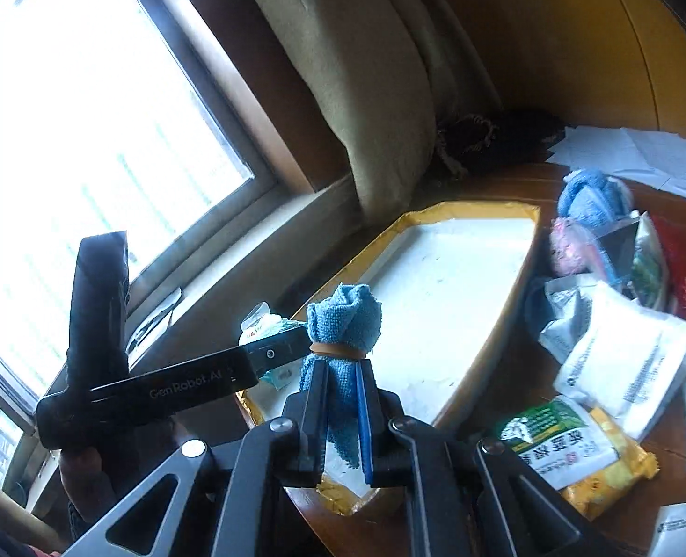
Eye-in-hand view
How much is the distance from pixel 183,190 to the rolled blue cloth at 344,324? 438 mm
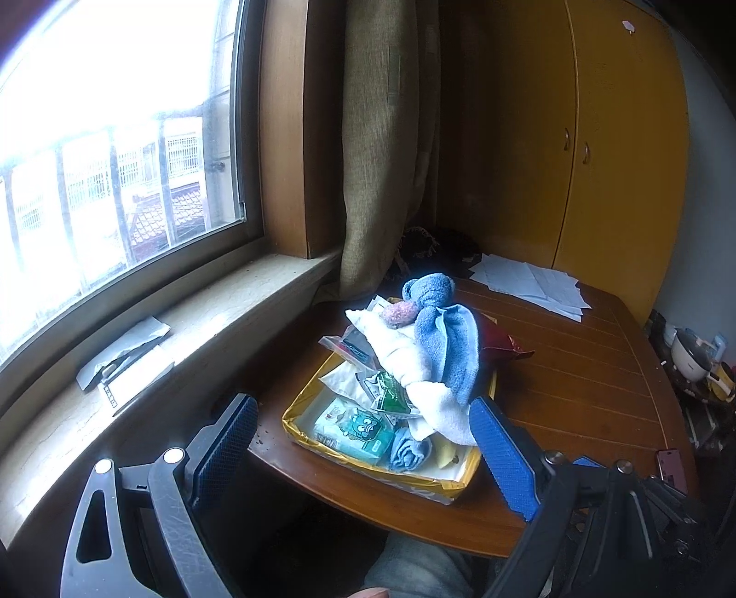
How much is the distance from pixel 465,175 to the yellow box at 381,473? 777 mm
